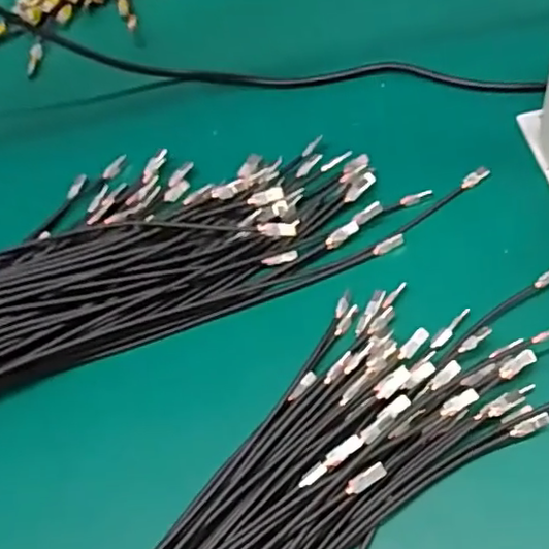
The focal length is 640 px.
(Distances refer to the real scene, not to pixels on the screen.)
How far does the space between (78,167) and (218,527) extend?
0.344 meters

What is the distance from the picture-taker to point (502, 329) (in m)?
0.389

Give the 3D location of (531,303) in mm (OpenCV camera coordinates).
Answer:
(170, 19, 400)

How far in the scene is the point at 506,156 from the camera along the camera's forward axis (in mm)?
493

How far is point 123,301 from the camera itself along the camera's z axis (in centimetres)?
46.1

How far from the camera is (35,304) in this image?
18.53 inches

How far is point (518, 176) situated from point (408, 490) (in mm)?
262

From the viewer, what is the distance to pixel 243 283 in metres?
0.470

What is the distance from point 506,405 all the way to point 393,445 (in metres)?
0.072

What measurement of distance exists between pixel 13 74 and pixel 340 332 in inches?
16.73

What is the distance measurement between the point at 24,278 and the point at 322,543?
11.22 inches

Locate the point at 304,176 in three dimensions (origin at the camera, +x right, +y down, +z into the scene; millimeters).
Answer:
(28, -69, 501)

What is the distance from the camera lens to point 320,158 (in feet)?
1.681

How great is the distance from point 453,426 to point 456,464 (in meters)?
0.023

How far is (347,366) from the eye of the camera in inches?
15.33

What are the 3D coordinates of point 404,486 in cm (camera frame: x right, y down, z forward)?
(7.4, 12.1, 34.6)

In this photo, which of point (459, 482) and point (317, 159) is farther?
point (317, 159)

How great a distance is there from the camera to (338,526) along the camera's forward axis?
337mm

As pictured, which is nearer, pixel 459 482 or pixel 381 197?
pixel 459 482

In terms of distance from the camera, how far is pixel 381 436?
13.90 inches
